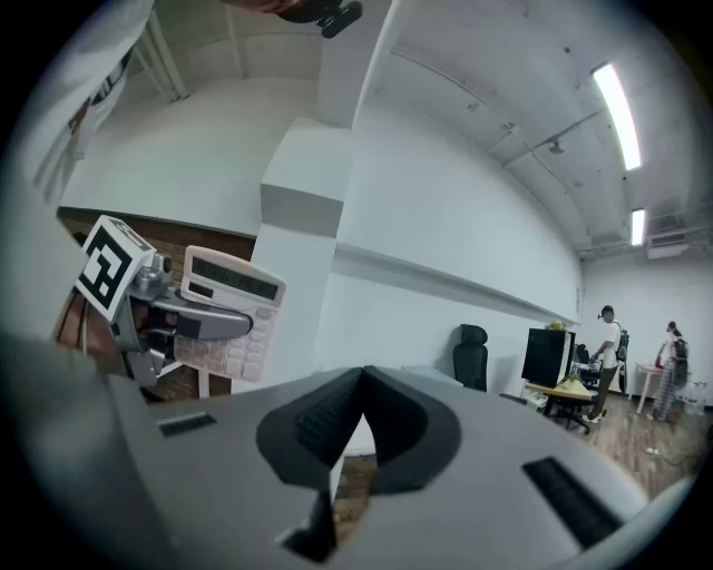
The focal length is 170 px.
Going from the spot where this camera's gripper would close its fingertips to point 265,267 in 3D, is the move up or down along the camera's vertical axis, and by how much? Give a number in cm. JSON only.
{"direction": "up", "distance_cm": 12.1}

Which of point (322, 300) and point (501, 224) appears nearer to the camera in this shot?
point (322, 300)

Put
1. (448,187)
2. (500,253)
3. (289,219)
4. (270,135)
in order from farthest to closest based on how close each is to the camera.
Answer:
1. (500,253)
2. (448,187)
3. (270,135)
4. (289,219)

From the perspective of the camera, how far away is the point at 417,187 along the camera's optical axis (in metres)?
1.073

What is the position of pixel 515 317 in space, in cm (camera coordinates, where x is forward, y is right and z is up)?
(156.7, 182.2, -43.6)

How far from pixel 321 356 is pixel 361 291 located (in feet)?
1.597

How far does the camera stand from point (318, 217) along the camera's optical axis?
779 millimetres

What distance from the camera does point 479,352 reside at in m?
1.218

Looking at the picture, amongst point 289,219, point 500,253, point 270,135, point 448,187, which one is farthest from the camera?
point 500,253

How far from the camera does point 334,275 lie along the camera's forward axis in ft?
3.416

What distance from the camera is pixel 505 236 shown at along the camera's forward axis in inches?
52.39

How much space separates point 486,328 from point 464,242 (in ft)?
3.017

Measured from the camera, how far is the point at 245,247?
876 millimetres

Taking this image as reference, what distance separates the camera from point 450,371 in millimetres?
1243

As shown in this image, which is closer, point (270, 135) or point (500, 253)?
point (270, 135)

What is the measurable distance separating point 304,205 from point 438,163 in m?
1.190

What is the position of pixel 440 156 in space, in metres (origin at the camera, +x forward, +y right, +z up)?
(1.185, 0.681, 1.092)

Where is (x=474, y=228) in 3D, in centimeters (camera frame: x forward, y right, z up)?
(119.7, 91.6, 43.3)

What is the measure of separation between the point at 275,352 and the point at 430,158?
1733 millimetres

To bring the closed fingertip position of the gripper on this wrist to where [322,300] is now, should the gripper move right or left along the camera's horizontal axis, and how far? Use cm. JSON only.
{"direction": "left", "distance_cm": 19.2}

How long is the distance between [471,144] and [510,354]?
8.088ft

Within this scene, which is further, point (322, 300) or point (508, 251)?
point (508, 251)

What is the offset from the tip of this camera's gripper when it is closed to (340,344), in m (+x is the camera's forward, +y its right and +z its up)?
(0.904, -0.132, -0.345)

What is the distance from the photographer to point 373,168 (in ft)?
3.256

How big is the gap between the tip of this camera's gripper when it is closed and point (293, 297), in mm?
753

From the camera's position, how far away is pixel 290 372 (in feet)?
2.424

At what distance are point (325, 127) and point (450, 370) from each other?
1.967 m
